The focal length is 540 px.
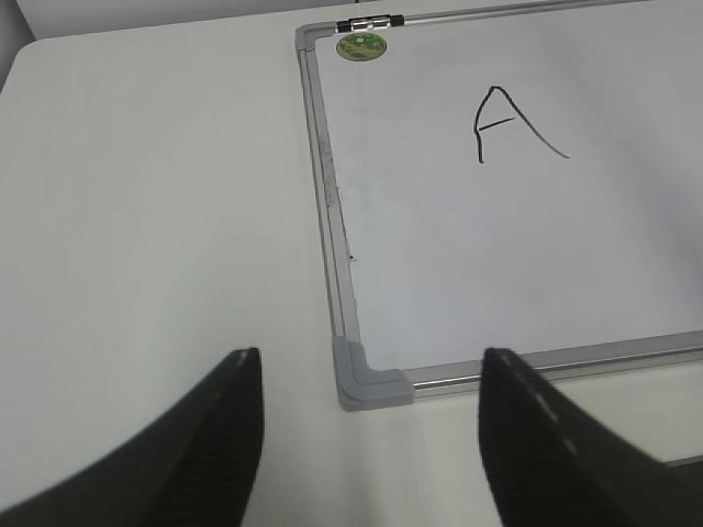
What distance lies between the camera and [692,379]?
351 mm

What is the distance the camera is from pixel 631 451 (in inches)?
3.07

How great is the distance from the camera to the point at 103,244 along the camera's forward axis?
1.443ft

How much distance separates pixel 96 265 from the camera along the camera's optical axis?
16.80 inches

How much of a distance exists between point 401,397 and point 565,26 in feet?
1.53

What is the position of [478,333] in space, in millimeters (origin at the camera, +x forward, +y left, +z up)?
(372, -87, -60)

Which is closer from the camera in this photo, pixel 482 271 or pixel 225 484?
pixel 225 484

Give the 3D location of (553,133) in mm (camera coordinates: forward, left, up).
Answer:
(493, -183, 102)

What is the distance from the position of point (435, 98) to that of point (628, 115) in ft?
0.58

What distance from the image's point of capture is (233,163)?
492mm

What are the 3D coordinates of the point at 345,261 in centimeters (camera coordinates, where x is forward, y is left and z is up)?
(41.4, 0.5, -1.2)

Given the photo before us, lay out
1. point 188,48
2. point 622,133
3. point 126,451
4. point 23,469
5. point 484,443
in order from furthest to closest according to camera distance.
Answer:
1. point 188,48
2. point 622,133
3. point 23,469
4. point 484,443
5. point 126,451

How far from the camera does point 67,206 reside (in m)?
0.47

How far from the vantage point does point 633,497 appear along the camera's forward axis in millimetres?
66

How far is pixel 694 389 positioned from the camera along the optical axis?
347 mm

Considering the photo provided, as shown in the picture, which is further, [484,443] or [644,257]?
[644,257]

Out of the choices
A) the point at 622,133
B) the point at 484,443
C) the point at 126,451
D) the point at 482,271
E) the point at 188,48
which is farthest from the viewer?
the point at 188,48

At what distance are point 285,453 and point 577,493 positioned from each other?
287 mm

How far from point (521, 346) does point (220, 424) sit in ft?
1.01

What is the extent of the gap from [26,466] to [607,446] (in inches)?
14.28

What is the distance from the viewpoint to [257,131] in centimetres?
51.9

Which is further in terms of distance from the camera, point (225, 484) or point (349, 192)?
point (349, 192)

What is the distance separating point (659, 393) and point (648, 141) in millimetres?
239
